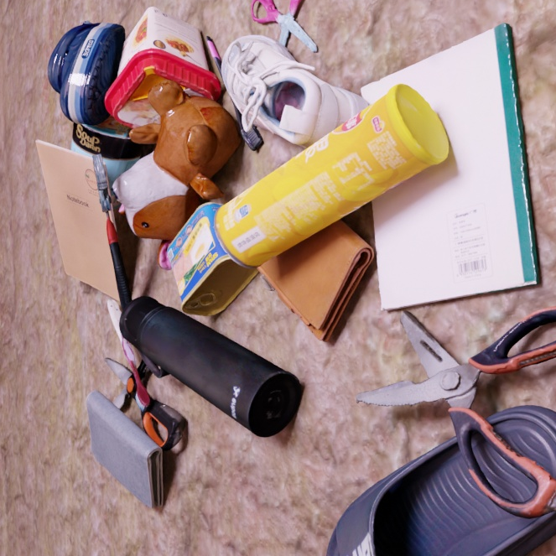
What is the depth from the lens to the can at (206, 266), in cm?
85.0
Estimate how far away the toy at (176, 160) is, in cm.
89.0
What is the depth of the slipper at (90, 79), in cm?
100.4
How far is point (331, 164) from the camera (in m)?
0.635
